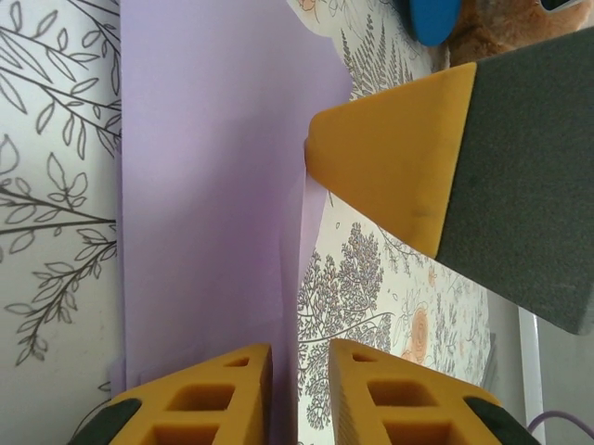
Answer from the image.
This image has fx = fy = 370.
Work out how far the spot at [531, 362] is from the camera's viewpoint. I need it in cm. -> 63.4 cm.
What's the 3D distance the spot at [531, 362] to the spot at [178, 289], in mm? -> 742 mm.
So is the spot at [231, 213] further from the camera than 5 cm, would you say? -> Yes.
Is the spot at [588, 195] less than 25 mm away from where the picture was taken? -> No.
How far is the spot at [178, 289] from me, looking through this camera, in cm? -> 8.7 cm.
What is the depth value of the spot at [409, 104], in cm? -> 6.7 cm.
